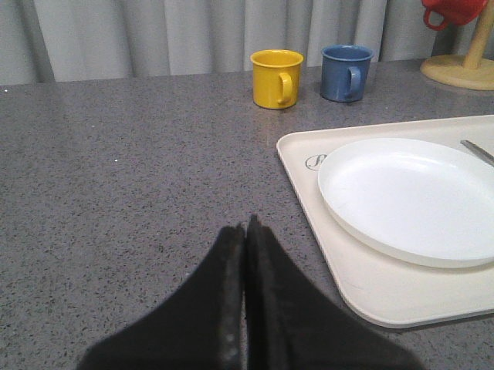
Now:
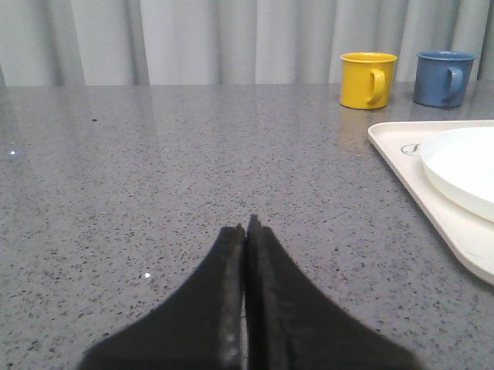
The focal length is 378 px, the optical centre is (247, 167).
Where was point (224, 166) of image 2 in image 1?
[141, 198]
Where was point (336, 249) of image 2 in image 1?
hidden
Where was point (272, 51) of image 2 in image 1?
[184, 41]
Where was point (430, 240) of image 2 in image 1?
[322, 272]
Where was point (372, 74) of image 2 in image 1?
[280, 78]
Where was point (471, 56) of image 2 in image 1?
[369, 54]
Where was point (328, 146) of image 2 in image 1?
[241, 162]
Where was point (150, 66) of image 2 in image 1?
[54, 62]
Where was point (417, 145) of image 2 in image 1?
[320, 156]
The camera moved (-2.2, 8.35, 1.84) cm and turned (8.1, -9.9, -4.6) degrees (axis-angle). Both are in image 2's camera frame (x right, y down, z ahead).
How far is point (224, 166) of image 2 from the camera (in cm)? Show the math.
Match in image 1: (141, 198)
Lens distortion: small
Corrected for the turn = (141, 198) rotated by (-8.1, 9.9, 4.6) degrees = (203, 245)
Disparity in y = 245 - 166 = 79 px
Pixels from centre = 245 - 167 = 78 px
Depth = (focal length * move down - pixels from centre * move ahead) / disparity = (378 * 8.35 - 78 * 1.84) / 79 = (3156.3 - 143.52) / 79 = 3012.78 / 79 = 38.1 cm
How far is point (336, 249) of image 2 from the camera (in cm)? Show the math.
Match in image 1: hidden, so can't triangulate
Estimated depth ≈ 25.1 cm
